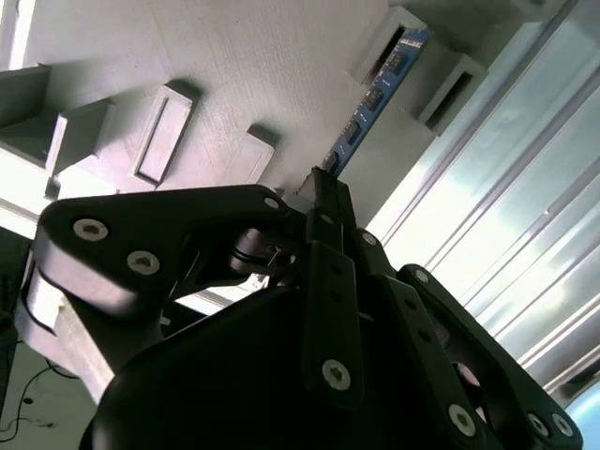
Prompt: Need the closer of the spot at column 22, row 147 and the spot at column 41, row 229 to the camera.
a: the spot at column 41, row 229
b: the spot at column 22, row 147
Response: a

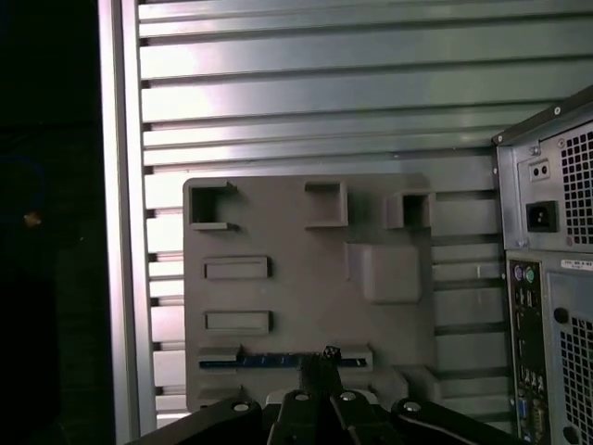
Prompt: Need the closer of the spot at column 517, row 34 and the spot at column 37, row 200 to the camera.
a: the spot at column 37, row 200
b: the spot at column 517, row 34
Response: b

